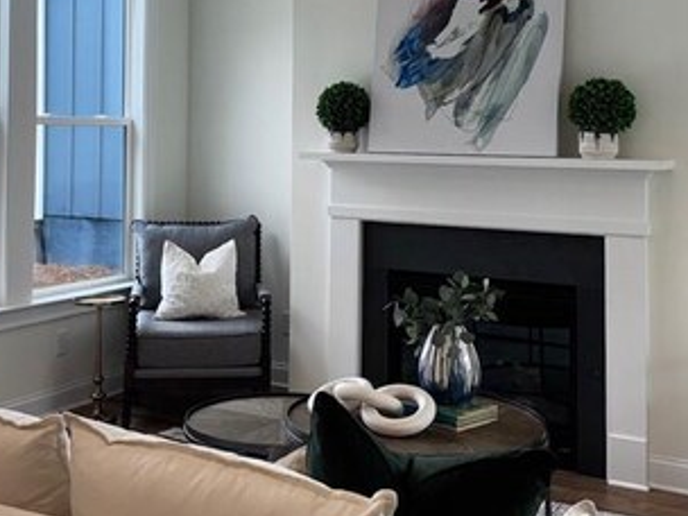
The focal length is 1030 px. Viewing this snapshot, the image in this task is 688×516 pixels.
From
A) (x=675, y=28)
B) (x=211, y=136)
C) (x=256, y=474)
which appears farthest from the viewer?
(x=211, y=136)

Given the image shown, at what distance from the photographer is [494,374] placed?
4.74 m

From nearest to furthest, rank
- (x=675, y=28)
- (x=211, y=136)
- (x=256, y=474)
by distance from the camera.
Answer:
(x=256, y=474) < (x=675, y=28) < (x=211, y=136)

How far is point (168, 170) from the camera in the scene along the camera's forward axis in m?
5.90

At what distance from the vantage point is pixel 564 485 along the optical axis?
4.31m

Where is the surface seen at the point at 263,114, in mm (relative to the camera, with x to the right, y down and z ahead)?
(-454, -810, 5745)

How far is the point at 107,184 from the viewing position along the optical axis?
5.63 meters

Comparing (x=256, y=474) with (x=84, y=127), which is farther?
(x=84, y=127)

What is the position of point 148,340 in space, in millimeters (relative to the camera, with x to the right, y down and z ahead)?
(-926, 387, 4857)

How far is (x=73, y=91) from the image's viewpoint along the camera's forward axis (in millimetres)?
5338

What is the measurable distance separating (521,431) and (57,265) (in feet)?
9.59

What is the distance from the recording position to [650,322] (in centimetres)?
433

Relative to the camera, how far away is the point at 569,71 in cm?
441

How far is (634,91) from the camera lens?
430cm

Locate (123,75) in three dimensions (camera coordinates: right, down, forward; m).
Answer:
(-1.24, -1.02, 5.68)

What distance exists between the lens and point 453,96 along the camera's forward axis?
458 centimetres

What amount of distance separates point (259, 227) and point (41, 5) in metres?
1.61

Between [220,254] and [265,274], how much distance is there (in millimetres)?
586

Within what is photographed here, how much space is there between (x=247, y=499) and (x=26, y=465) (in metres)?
0.47

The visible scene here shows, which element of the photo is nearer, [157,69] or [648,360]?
[648,360]

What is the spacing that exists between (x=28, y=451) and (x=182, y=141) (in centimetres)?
430

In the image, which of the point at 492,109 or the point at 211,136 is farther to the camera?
the point at 211,136

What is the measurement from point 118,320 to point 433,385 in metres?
2.67
